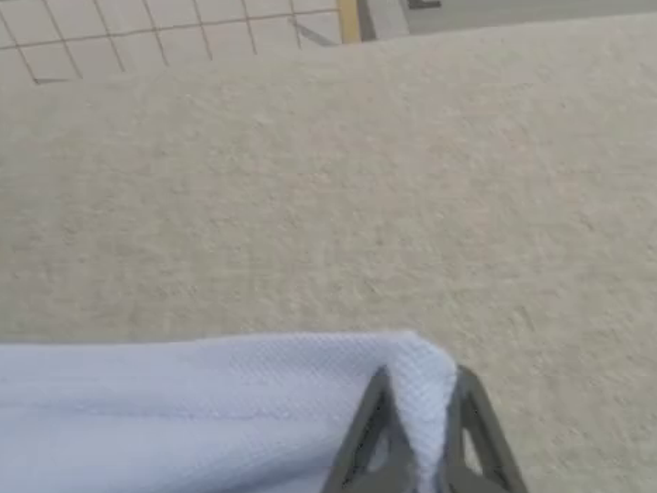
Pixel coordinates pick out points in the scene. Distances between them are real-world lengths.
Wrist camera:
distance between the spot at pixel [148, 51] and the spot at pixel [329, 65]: 58 centimetres.
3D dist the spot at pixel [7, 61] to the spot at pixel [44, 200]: 67 centimetres.
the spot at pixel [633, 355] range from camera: 15 centimetres.
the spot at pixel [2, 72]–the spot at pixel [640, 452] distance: 82 centimetres.
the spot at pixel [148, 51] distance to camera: 80 centimetres.
